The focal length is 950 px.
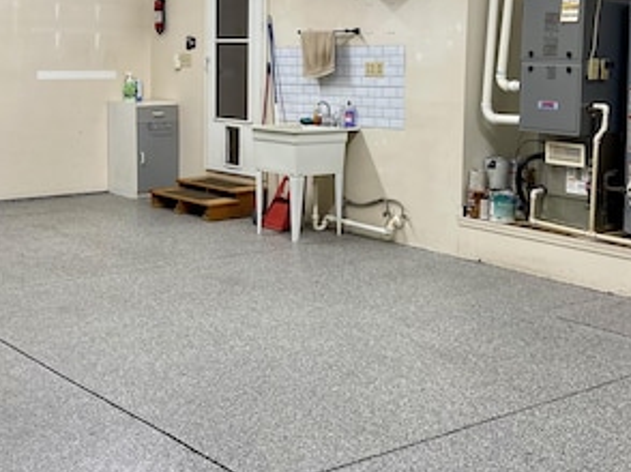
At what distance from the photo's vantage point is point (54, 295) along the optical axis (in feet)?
17.7

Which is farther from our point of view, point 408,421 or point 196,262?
point 196,262

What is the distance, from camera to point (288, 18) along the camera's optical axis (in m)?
7.70

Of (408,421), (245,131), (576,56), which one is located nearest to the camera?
(408,421)

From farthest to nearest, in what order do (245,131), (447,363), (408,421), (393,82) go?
1. (245,131)
2. (393,82)
3. (447,363)
4. (408,421)

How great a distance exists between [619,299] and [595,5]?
1689mm

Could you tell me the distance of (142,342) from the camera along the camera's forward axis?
15.0ft

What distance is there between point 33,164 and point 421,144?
3815mm

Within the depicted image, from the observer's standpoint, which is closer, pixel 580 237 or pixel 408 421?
pixel 408 421

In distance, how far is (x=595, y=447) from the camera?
11.6 ft

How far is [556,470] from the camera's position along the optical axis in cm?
335

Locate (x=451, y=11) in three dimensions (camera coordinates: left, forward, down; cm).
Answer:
(-93, 646, -153)

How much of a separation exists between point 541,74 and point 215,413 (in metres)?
3.14

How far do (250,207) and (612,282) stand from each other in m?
3.26

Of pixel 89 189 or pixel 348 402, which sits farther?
pixel 89 189

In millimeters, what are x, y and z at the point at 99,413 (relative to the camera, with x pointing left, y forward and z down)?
(831, 3714, 674)

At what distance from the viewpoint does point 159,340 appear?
15.1 feet

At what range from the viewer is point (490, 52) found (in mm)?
6439

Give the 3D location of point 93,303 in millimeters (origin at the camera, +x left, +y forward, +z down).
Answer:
(1219, 5235, 367)

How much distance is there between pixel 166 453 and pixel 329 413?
2.31ft

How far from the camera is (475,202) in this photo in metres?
6.60

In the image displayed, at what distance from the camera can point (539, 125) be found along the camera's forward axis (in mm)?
5816

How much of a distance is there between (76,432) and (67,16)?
5.98 m
